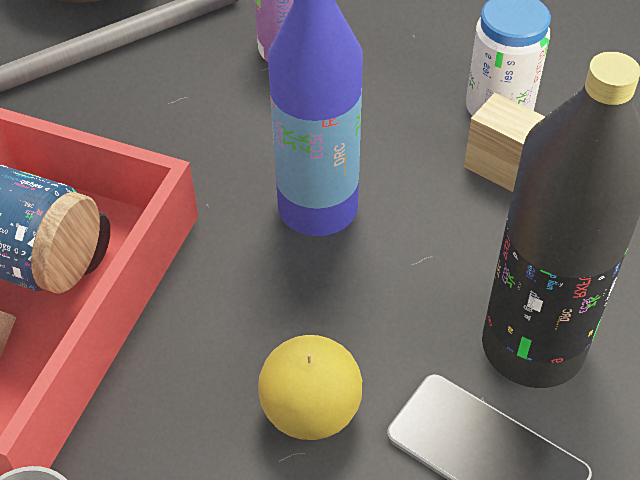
Figure out the depth difference between the jar at (508,52) and the closer bottle at (567,229)
Answer in centimetres. Roughly is fine. Don't use digits. -> Twenty-six centimetres
Looking at this photo, what's the depth of the phone at (475,439), in centimetres? Roughly is fine. Don't use digits. -> Seventy-nine centimetres
How distant is the bottle at (567,229) from the jar at (508,52), in centimetres? Roughly is fine. Don't use digits. -> Thirty-one centimetres
From this vantage point, how far off is the point at (327,117), in centimetres? Roughly is fine. Don't use digits. -> Eighty-one centimetres
